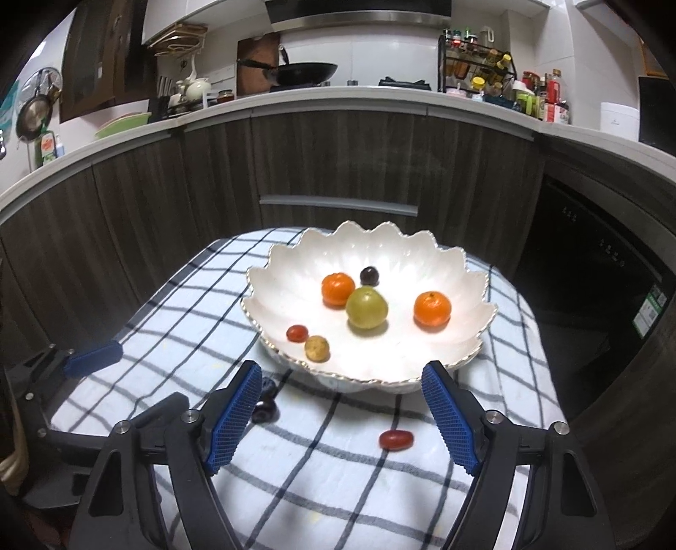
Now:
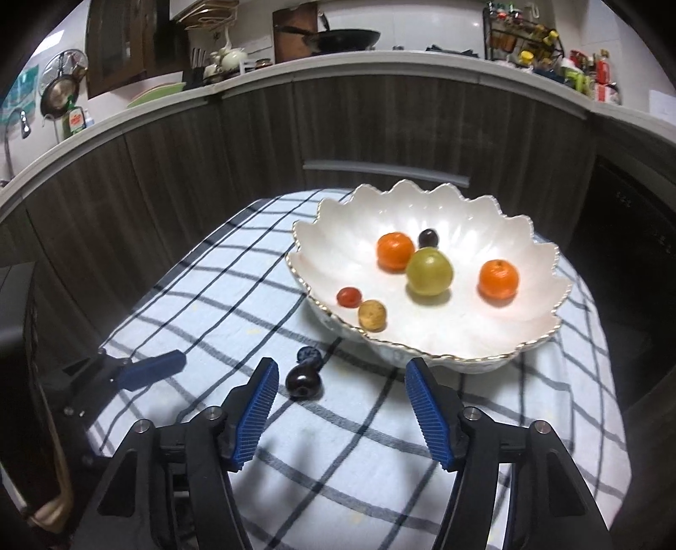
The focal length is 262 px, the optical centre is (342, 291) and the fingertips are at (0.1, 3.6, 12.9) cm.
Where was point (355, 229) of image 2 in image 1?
[302, 270]
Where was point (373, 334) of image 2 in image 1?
[317, 364]
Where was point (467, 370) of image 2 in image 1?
[398, 391]
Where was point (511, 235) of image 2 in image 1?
[445, 267]
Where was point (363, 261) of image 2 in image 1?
[310, 299]
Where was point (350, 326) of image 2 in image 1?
[294, 360]
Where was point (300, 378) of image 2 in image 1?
[259, 403]
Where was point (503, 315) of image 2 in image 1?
[435, 340]
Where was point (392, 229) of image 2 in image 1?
[337, 268]
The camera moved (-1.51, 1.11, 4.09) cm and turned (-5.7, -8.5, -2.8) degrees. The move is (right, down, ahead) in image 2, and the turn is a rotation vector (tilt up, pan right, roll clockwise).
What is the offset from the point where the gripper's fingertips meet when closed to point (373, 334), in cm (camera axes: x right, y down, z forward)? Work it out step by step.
Same point in image 1: (317, 364)
Lens distortion: small
With the camera's turn undone = (317, 364) rotated by (5.7, 8.5, 2.8) degrees = (353, 336)
Disparity in x = 353 − 373 = -20 px
Pixels from centre = 353 − 342 = 11 px
Depth = (focal length × move right − pixels from centre × move ahead) / disparity = (262 × (-1.51) − 11 × 4.09) / (-20) = (-395.62 − 44.99) / (-20) = -440.61 / (-20) = 22.0 cm
Right of the camera = (x − centre x) × depth / focal length = (373 − 342) × 22.0 / 262 = 2.6 cm
Down from the camera = (y − centre y) × depth / focal length = (334 − 291) × 22.0 / 262 = 3.6 cm
Offset = (right, down, depth) − fingertips = (2.6, 3.6, 22.0) − (0.1, 3.6, 12.9) = (2.5, 0.0, 9.1) cm
If I closed now, would that point be between the fingertips? no
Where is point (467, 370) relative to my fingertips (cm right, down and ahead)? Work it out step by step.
Same point in image 1: (398, 391)
Lens distortion: too large to triangulate
Depth ≈ 15.3 cm
Right of the camera ≈ 8.3 cm
Down from the camera ≈ 5.2 cm
Offset = (right, down, depth) − fingertips = (8.3, 5.2, 15.3) − (0.1, 3.6, 12.9) = (8.2, 1.6, 2.4) cm
If I closed now, would that point be between the fingertips? no
